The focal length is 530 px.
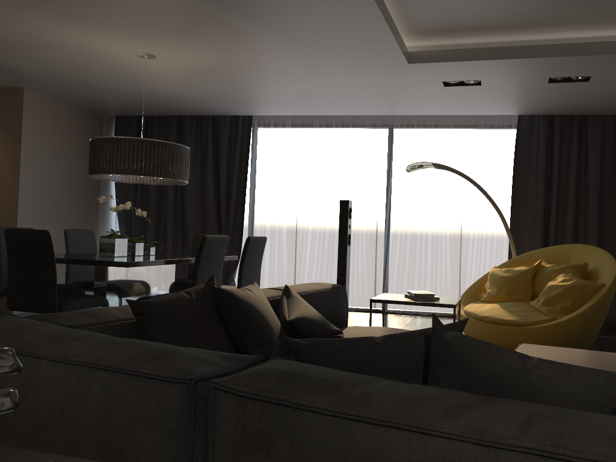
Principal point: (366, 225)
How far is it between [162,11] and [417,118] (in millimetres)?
3912

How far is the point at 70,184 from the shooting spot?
260 inches

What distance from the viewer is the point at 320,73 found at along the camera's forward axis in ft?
16.2

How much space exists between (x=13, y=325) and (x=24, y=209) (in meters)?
5.17

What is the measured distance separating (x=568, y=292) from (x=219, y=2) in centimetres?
336

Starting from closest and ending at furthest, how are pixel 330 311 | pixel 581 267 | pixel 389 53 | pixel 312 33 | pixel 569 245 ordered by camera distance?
pixel 330 311 < pixel 312 33 < pixel 389 53 < pixel 581 267 < pixel 569 245

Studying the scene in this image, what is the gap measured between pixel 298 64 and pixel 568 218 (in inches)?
144

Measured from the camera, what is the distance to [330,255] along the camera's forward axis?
7.07 meters

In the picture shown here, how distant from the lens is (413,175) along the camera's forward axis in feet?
22.8

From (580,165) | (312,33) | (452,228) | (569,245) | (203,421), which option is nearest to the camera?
(203,421)

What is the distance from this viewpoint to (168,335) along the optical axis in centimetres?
197

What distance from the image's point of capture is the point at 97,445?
121 centimetres

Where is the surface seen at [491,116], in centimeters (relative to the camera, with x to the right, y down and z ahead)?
(162, -141, 681)

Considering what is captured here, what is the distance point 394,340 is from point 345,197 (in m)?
5.71

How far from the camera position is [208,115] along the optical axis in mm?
6894

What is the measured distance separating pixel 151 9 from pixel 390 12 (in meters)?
1.69

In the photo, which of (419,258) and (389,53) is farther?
(419,258)

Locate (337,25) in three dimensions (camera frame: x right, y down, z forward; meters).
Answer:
(-0.21, -1.43, 3.79)

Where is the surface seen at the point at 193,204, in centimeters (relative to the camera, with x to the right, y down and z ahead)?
(-235, -29, 721)

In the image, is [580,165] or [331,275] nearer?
[580,165]

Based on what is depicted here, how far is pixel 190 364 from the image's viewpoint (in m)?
1.24

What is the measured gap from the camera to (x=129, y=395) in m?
1.22

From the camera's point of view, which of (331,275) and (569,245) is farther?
(331,275)
